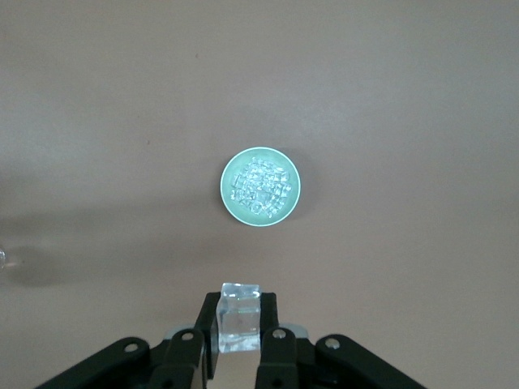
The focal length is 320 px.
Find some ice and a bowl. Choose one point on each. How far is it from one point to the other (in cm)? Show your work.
Ice: pixel (238, 309), depth ≈ 13.7 cm
Bowl: pixel (269, 156), depth ≈ 54.3 cm
Difference in the image plane ≈ 12.1 cm
Depth difference = 54.3 − 13.7 = 40.6 cm
Distance = √(difference in the image plane² + depth difference²) = √(12.1² + 40.6²) = 42.4 cm
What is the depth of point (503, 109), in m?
0.56
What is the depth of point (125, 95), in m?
0.55
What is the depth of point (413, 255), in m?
0.60
